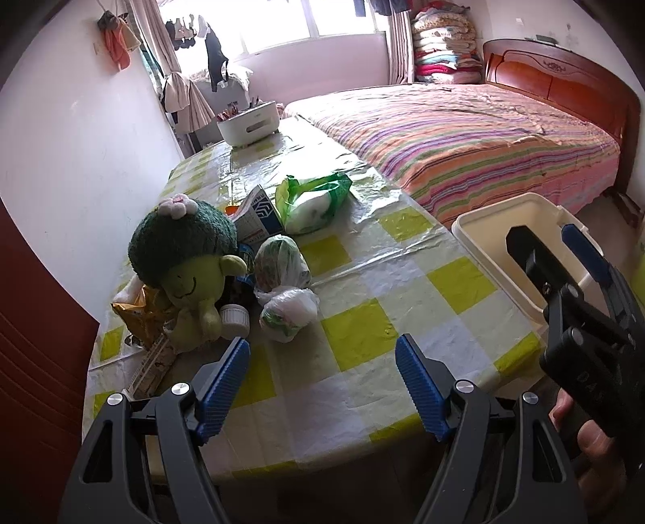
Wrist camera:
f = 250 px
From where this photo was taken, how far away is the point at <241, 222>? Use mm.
About 270 millimeters.
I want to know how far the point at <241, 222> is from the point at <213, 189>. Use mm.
About 329 millimeters.
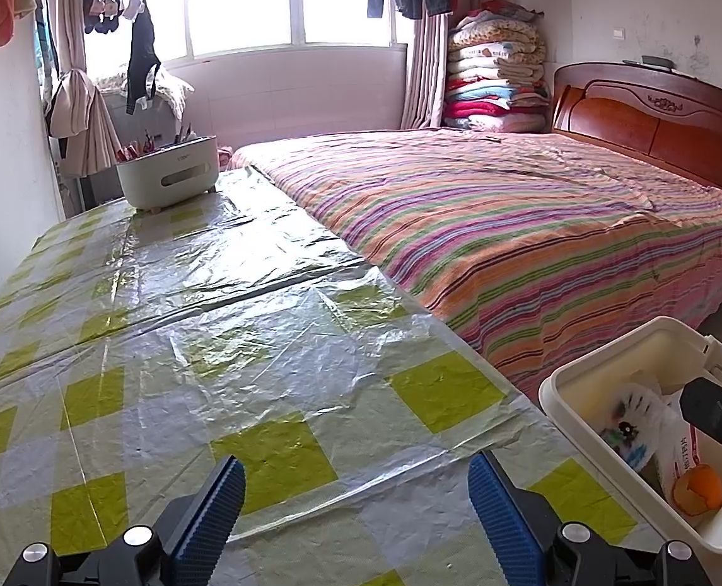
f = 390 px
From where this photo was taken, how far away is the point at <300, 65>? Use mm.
About 2431 millimeters.
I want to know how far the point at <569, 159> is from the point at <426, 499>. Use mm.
About 1422 millimeters.
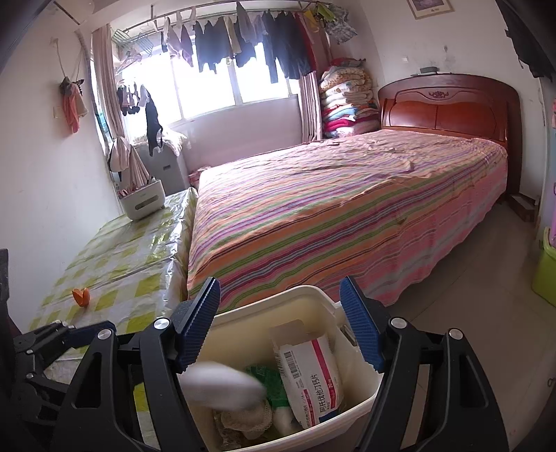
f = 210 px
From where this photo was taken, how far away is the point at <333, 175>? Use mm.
About 674 millimeters.
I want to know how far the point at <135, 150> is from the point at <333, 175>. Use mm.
About 1804 millimeters.
